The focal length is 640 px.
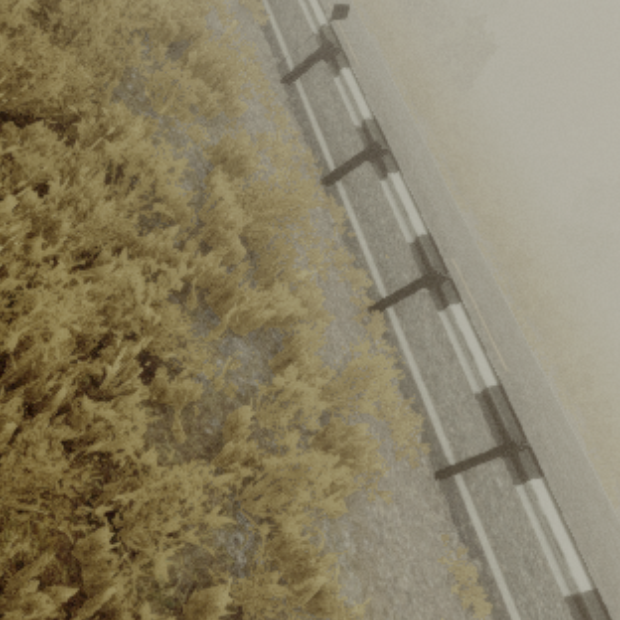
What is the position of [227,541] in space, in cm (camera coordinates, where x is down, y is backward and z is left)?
(141, -390, 52)

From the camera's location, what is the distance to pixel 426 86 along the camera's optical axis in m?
20.2

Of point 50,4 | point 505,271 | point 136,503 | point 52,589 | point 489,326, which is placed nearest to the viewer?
point 52,589

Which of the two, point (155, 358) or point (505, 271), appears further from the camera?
point (505, 271)

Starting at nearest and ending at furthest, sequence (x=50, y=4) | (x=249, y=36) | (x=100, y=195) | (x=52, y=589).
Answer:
(x=52, y=589) < (x=100, y=195) < (x=50, y=4) < (x=249, y=36)

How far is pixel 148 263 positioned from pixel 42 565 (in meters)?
2.19

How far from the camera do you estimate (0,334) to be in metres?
2.89

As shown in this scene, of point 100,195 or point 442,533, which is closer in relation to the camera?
point 100,195

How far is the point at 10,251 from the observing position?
334cm

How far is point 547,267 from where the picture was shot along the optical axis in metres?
25.0

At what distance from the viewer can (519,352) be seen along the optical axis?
40.5ft

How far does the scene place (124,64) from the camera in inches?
209

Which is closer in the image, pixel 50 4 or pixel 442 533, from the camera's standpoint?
pixel 50 4

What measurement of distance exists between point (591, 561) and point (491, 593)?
3397 mm

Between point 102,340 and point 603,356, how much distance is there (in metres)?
23.2

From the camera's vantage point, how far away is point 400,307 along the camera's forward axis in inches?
320

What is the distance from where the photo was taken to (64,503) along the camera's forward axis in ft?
10.3

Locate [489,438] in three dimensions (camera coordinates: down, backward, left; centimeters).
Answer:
(159, -821, -222)

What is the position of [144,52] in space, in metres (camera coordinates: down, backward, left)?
(-2.59, -6.21, 1.68)

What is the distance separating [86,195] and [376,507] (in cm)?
345

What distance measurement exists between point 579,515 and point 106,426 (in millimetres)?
8303

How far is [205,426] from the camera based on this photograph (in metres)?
4.25
